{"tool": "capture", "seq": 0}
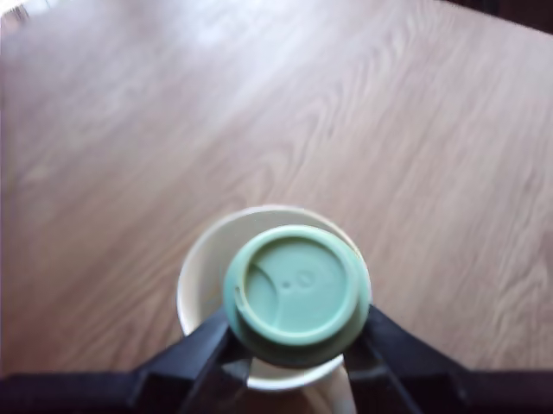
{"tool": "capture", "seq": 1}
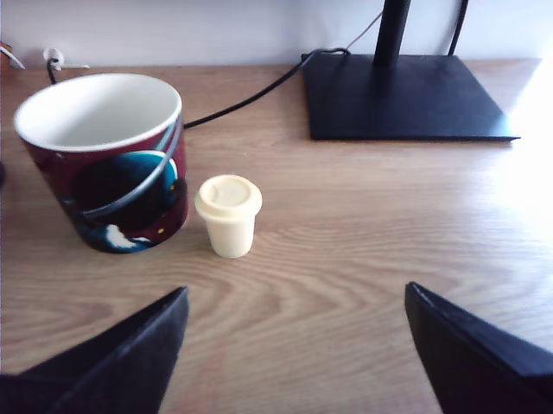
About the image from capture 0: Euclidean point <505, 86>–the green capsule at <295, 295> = 0.350 meters
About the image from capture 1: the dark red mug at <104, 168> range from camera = 0.190 meters
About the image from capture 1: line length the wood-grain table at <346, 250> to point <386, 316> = 0.049 meters
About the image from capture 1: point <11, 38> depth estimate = 0.425 meters
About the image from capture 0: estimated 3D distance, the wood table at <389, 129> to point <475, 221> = 0.099 meters
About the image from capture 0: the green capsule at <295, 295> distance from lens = 0.091 meters
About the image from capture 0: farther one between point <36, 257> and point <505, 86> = point <505, 86>
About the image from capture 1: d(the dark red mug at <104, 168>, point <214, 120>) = 0.188 meters
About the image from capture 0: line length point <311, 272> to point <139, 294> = 0.187 meters
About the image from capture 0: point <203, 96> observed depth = 0.349 meters
